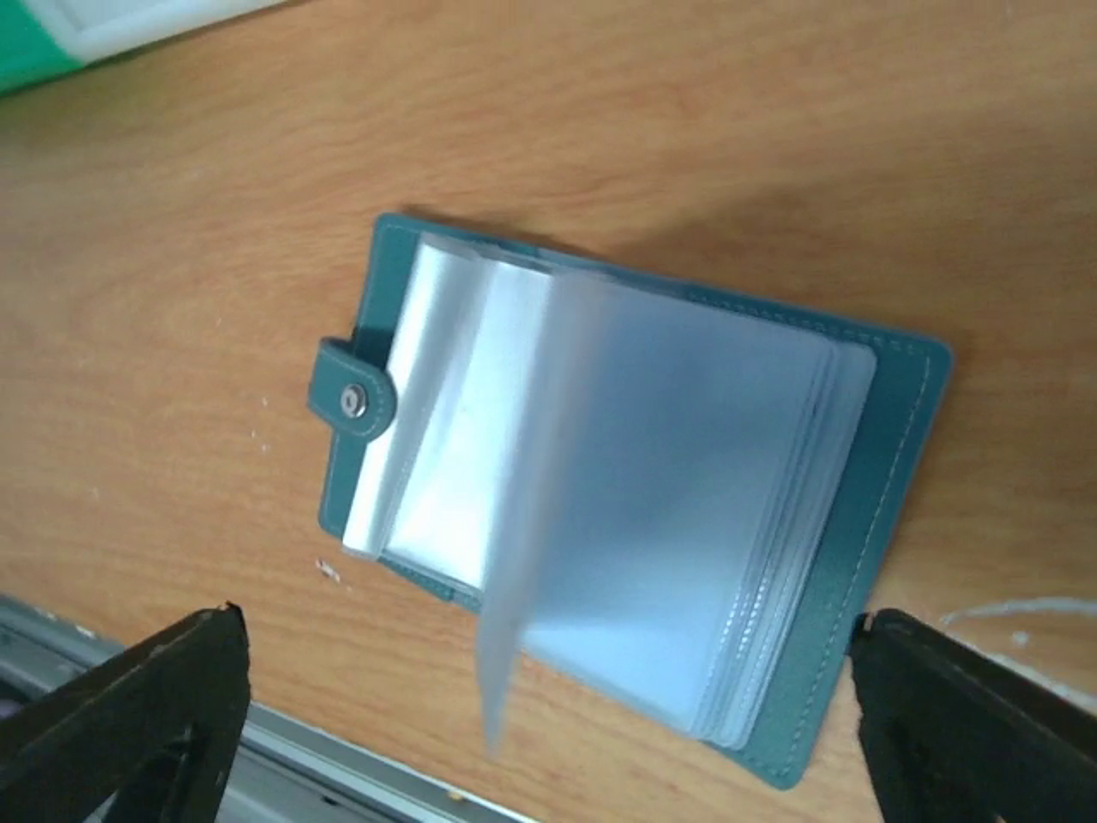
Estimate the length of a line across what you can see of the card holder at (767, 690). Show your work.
Physical size ≈ 10.0 cm
Opposite edges: (562, 667), (653, 278)
Size in the image = √((653 - 562)² + (667 - 278)²) = 400 px
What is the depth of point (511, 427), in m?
0.177
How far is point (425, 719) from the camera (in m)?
0.208
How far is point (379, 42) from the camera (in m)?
0.213
